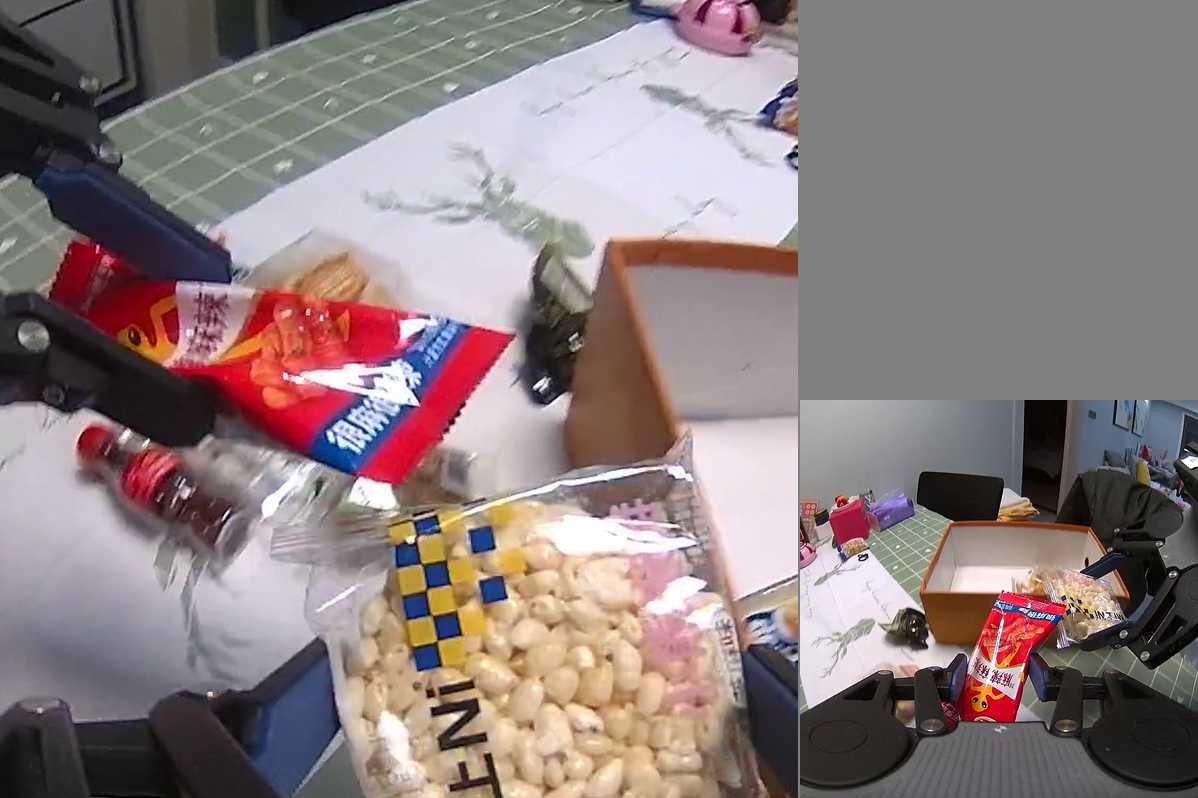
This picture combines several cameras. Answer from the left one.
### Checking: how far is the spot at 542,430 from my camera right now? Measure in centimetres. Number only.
37.9

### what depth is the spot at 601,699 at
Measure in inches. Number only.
4.7

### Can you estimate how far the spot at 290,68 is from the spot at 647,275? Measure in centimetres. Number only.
48.8

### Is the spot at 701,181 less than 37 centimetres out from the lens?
No

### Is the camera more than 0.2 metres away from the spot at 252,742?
No

